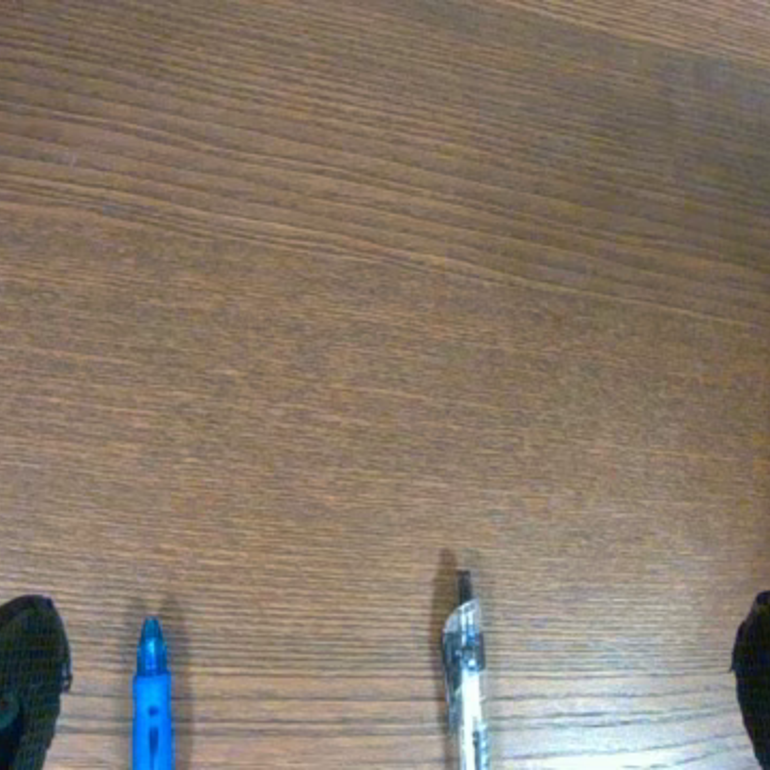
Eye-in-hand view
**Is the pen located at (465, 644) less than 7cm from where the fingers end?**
No

